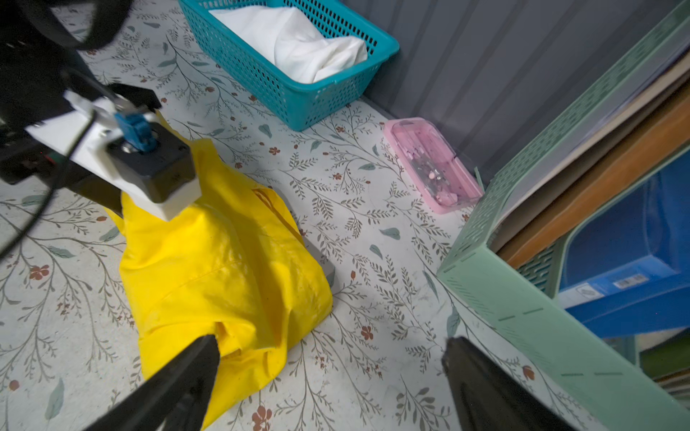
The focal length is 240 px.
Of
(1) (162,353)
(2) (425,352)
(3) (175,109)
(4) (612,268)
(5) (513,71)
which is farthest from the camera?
(3) (175,109)

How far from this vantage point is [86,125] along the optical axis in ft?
0.496

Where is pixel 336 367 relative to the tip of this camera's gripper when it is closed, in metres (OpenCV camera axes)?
(0.001, 0.102, 0.158)

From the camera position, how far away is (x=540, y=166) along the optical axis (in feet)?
0.869

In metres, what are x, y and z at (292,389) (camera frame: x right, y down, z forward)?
(-0.041, 0.163, 0.236)

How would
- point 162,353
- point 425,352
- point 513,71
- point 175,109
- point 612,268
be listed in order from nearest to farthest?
point 162,353 < point 612,268 < point 425,352 < point 513,71 < point 175,109

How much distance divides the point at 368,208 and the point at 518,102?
10.65 inches

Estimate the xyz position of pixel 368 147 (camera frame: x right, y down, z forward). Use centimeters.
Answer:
(6.0, -10.8, 43.9)

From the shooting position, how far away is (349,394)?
0.799ft

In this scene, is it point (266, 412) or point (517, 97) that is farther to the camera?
point (517, 97)

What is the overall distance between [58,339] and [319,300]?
0.239 metres

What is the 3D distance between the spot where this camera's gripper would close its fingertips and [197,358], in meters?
0.049

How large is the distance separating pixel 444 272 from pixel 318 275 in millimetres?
172

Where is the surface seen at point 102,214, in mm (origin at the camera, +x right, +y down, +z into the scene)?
(-269, 4, 279)

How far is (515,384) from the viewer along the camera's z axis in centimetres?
6.7

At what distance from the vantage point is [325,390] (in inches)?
9.49

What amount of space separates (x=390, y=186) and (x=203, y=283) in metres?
0.303

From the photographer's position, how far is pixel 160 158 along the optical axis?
13.3 cm

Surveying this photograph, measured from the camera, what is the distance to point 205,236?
0.201 meters

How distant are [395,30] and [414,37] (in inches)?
1.51

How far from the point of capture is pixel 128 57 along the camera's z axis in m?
0.428

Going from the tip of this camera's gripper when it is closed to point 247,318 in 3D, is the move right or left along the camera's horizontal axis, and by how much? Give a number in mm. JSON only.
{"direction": "left", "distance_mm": 68}

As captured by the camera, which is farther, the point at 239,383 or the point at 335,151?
the point at 335,151

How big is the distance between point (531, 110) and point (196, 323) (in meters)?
0.484

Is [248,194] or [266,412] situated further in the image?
[248,194]

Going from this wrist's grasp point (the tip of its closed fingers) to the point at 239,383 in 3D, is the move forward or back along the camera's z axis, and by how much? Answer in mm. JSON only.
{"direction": "forward", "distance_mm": 103}

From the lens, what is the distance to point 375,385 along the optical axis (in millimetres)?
252
